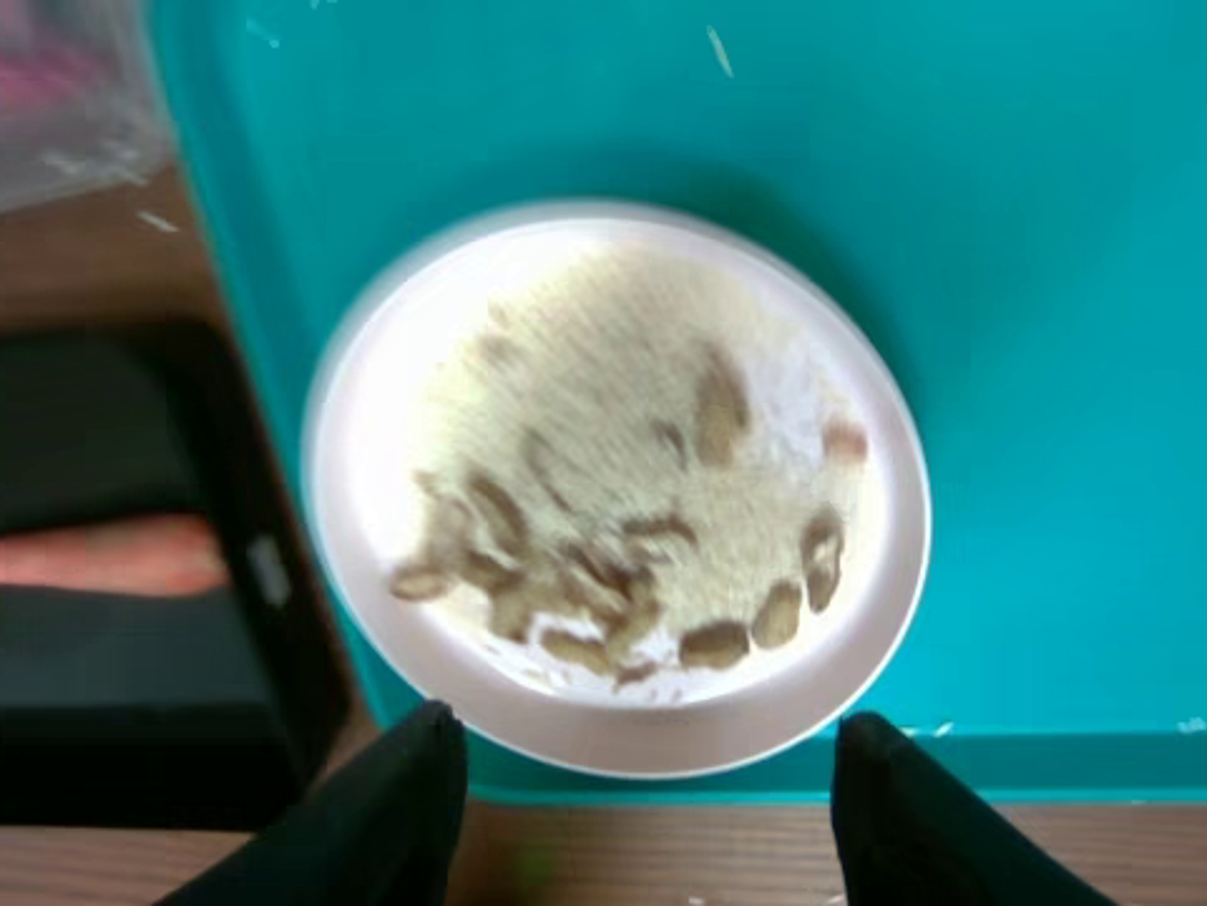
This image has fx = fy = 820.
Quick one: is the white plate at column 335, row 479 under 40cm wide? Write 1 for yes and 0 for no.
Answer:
1
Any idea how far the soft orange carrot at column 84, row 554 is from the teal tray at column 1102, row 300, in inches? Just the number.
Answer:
13.2
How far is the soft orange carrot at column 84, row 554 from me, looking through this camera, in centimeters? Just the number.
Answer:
28.6
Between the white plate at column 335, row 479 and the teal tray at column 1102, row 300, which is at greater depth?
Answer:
white plate
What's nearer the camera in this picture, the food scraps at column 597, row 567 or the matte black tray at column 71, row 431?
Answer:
food scraps
